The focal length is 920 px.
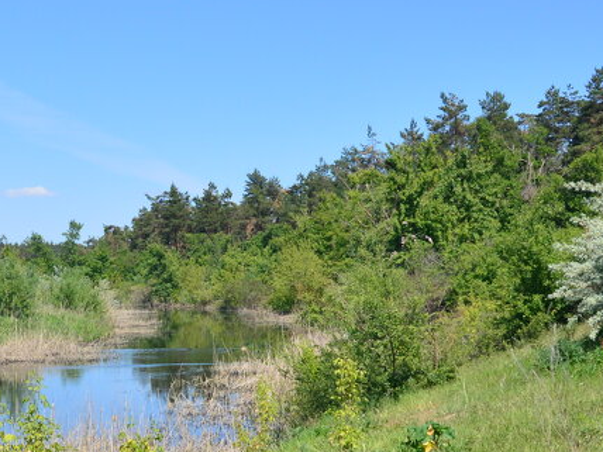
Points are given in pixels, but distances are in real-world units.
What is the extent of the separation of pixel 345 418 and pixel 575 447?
168 inches

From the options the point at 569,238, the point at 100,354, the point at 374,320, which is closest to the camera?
the point at 374,320

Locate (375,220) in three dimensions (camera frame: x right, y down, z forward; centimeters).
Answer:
(296, -12, 3915)

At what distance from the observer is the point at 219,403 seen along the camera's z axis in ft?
67.4

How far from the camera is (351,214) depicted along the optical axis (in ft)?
136

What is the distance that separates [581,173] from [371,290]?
20.1m

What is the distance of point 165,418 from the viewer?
18.0 m

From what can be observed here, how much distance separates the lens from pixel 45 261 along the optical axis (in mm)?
67771

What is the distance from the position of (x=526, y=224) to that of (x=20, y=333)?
2322cm

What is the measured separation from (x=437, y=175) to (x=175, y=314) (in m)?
33.4

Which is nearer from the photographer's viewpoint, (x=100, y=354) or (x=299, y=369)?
(x=299, y=369)

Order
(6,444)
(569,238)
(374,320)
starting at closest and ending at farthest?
(6,444) → (374,320) → (569,238)

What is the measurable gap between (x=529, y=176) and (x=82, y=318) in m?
24.5

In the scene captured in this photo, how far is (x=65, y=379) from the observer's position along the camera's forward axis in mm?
30088

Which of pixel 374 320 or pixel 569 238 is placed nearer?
pixel 374 320

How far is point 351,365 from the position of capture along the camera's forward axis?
14027 millimetres

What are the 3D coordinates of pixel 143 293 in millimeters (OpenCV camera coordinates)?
(-13189, 5654, 75366)

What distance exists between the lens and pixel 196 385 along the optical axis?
25.5 m

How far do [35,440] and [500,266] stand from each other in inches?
647

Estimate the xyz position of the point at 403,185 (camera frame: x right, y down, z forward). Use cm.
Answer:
(389, -148, 3732)

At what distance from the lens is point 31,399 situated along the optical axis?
8.49 m

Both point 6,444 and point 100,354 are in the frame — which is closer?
point 6,444

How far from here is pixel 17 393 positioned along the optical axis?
27.2m
